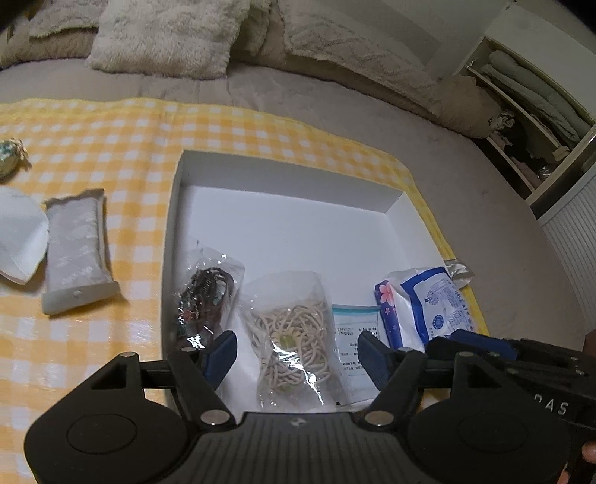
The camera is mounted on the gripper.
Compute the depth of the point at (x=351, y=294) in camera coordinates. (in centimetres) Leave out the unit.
30.0

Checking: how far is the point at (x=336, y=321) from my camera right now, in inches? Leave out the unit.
10.5

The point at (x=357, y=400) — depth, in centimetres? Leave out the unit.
23.3

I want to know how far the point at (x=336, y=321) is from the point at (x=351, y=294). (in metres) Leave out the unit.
0.046

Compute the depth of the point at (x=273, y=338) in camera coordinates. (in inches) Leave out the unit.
8.0

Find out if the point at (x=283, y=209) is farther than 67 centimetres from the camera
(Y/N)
N

